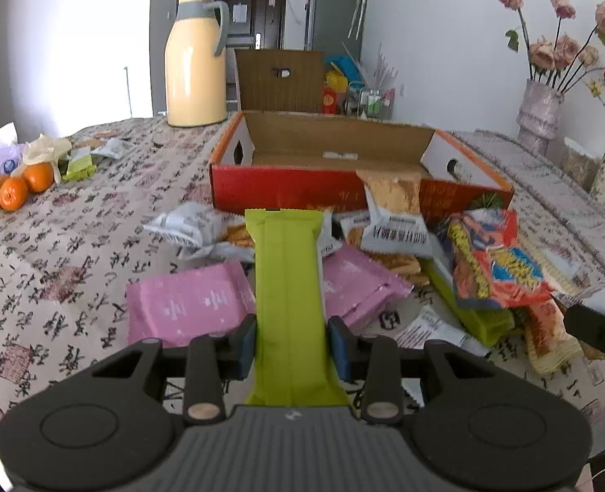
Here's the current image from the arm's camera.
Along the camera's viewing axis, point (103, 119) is 232 centimetres out.
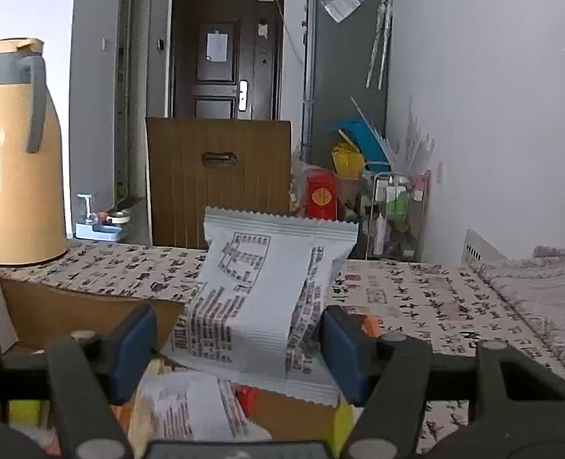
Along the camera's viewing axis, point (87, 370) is 8 centimetres out.
